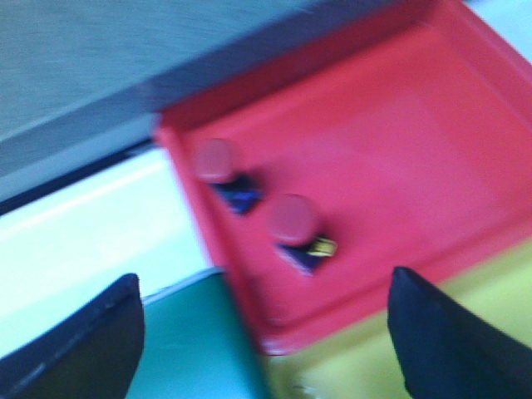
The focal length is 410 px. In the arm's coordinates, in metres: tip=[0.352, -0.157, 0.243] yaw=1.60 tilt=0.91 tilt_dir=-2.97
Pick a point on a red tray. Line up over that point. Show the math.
Red tray: pixel (403, 135)
Spot straight below the gripper: (328, 382)
Offset right in the image: about 0.089 m
Offset up in the image: about 0.203 m
Image right, in the arm's axes = (cos(yaw), sin(yaw)) = (cos(1.60), sin(1.60)) = (-0.029, 1.000)
Image up, in the arm's axes = (-sin(yaw), cos(yaw)) = (-1.000, -0.029)
Move = offset right * image right + offset up * image up = 0.089 * (-0.029, 1.000) + 0.203 * (-1.000, -0.029) = (-0.206, 0.083) m
New position = tip + move = (0.352, -0.157) + (-0.206, 0.083) = (0.146, -0.074) m
Length of the move = sqrt((-0.206)^2 + 0.083^2) = 0.222 m
Lined up before the move (within 0.02 m)? 0.222 >= 0.02, so no
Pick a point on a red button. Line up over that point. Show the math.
Red button: pixel (294, 216)
Spot straight below the gripper: (328, 382)
Offset right in the image: about -0.008 m
Offset up in the image: about 0.094 m
Image right, in the arm's axes = (cos(yaw), sin(yaw)) = (cos(1.60), sin(1.60)) = (-0.029, 1.000)
Image up, in the arm's axes = (-sin(yaw), cos(yaw)) = (-1.000, -0.029)
Move = offset right * image right + offset up * image up = -0.008 * (-0.029, 1.000) + 0.094 * (-1.000, -0.029) = (-0.094, -0.011) m
New position = tip + move = (0.352, -0.157) + (-0.094, -0.011) = (0.258, -0.168) m
Length of the move = sqrt((-0.094)^2 + (-0.011)^2) = 0.095 m
Lined up before the move (within 0.02 m)? 0.095 >= 0.02, so no
